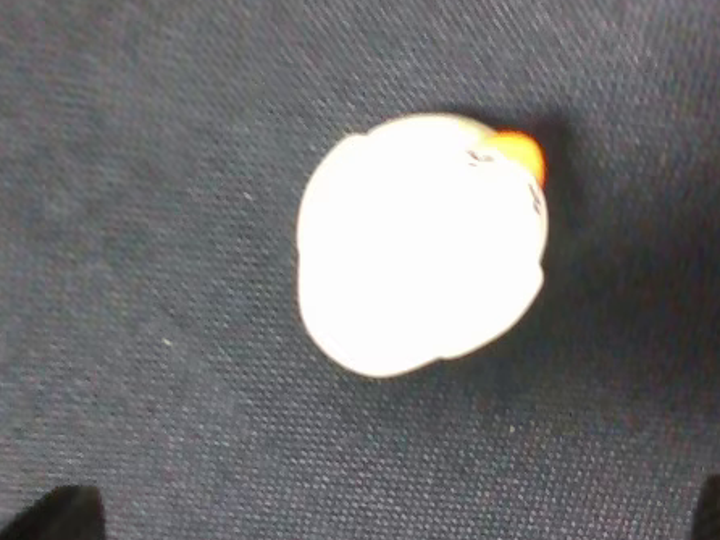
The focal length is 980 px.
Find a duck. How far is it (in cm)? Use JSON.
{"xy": [420, 241], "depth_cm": 15.9}
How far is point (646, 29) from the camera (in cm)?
18.6
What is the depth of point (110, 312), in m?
0.201
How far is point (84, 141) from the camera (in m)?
0.191
